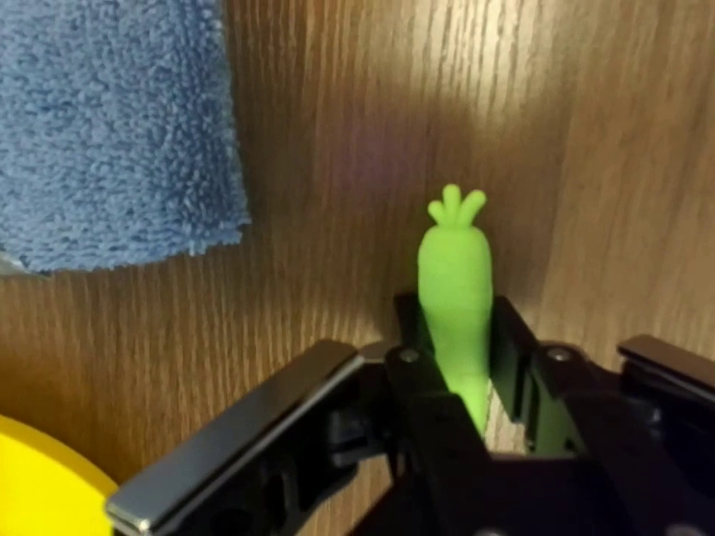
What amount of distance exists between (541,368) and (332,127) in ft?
0.284

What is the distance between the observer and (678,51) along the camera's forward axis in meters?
0.154

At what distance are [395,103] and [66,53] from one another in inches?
3.24

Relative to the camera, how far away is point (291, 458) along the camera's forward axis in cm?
10.5

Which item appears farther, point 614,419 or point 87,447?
point 87,447

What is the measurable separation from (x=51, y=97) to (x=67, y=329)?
3.00 inches

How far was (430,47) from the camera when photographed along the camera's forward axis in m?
0.152

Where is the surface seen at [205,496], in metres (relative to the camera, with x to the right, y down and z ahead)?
(-0.024, 0.036, 0.085)

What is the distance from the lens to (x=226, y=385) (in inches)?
6.89

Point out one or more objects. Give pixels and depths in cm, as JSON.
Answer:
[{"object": "green spoon", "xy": [455, 268], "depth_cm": 15.3}]

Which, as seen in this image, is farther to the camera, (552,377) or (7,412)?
(7,412)

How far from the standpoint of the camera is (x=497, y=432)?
182 millimetres

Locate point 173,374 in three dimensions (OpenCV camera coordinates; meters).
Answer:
(-0.058, 0.034, 0.174)

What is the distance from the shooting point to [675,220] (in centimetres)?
16.7

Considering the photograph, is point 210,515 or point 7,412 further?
point 7,412

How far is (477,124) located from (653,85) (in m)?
0.052

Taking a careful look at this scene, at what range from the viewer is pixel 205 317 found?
170 mm

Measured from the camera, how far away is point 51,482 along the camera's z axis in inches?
6.01
